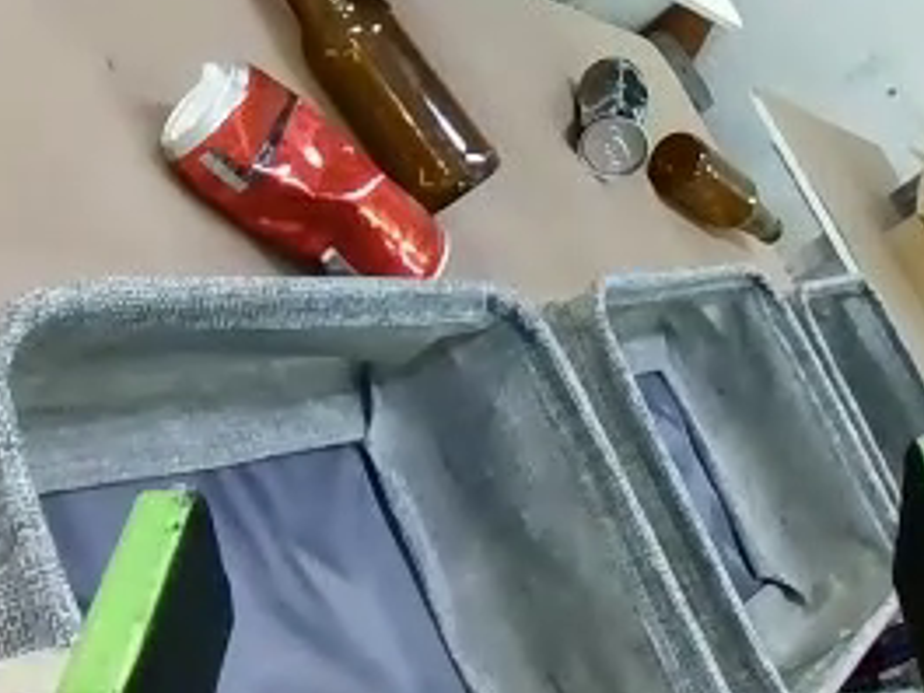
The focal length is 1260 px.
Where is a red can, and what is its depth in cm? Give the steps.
Pixel: (253, 148)
Opposite edges: (268, 242), (348, 136)
Span in pixels = √((348 − 268)² + (242 − 136)²) = 133 px
Real span ≈ 5.6 cm
Depth = focal length × real span / span in pixels = 1260 × 5.6 / 133 = 53.1 cm
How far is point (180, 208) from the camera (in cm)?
50.0
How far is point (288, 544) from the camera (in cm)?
43.5
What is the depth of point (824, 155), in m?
2.31
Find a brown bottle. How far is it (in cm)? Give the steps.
Pixel: (362, 54)
Opposite edges: (316, 76), (393, 20)
Span in pixels = √((393 − 316)² + (76 − 20)²) = 95 px
Real span ≈ 4.9 cm
Depth = focal length × real span / span in pixels = 1260 × 4.9 / 95 = 65.0 cm
